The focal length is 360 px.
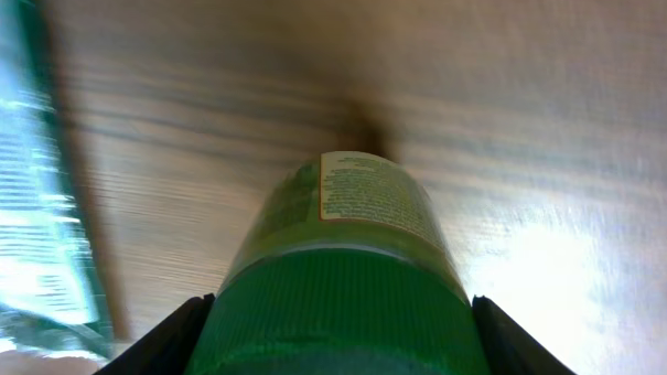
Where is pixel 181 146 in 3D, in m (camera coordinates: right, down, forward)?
(-0.068, -0.018, 0.158)

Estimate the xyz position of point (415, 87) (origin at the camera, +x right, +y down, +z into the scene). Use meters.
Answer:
(0.031, -0.038, 0.137)

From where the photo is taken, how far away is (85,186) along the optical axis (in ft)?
0.571

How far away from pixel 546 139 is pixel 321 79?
9.1 cm

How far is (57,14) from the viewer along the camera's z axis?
13.9cm

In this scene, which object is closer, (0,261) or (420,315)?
(420,315)

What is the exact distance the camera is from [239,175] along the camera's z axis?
0.162 metres

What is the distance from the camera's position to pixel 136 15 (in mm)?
136

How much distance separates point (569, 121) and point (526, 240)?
55mm

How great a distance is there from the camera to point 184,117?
5.98 inches

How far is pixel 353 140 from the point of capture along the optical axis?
14.8cm

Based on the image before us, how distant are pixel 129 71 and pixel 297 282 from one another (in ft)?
0.421

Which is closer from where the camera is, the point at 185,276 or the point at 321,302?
the point at 321,302

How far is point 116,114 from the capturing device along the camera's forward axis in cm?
15.4

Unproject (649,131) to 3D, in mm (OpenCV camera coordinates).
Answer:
(120, -21, 134)

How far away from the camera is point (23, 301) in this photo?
7.66 inches

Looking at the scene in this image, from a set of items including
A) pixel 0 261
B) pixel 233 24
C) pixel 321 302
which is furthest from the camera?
pixel 0 261

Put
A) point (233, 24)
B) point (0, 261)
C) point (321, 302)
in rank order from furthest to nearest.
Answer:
1. point (0, 261)
2. point (233, 24)
3. point (321, 302)

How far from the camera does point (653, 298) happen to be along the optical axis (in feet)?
0.549

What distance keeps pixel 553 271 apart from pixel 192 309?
0.160 m

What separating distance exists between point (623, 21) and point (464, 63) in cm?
5.2

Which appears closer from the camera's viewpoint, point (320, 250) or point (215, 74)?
point (320, 250)

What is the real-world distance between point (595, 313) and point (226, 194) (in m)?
0.189
